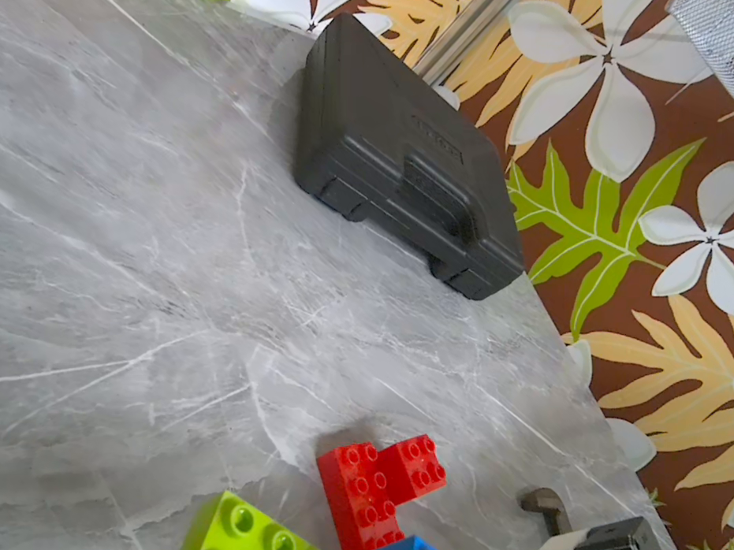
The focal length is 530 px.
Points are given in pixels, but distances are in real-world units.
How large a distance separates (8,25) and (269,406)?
0.265m

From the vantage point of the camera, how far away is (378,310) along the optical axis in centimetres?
43.2

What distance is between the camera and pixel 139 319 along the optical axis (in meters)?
0.279

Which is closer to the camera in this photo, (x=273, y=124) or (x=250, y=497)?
(x=250, y=497)

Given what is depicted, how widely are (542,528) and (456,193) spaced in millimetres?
281

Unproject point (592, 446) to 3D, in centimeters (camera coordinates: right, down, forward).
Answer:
(24.0, 17.4, 57.1)

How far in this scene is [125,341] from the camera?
0.266 meters

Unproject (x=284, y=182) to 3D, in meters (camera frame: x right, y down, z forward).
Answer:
(-0.068, -0.067, 0.431)

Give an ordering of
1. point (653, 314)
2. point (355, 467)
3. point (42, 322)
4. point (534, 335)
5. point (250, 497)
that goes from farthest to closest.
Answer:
1. point (653, 314)
2. point (534, 335)
3. point (355, 467)
4. point (250, 497)
5. point (42, 322)

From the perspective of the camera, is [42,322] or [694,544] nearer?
[42,322]

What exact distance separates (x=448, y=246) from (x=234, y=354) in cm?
23.9

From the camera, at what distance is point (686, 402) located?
2.077 feet

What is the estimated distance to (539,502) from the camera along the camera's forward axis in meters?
0.427

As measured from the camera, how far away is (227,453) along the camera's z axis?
0.273 m

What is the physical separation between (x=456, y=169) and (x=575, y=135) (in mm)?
270

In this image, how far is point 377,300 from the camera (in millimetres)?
437

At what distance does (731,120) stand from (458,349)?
0.383 m

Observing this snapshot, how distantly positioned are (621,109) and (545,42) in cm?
13.2

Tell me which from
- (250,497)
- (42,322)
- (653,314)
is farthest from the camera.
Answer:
(653,314)

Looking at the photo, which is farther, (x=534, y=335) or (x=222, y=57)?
(x=534, y=335)

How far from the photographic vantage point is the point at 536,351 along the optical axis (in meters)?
0.594

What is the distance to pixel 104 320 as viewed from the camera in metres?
0.264

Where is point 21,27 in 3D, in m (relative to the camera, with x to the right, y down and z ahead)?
(-0.212, -0.140, 0.328)
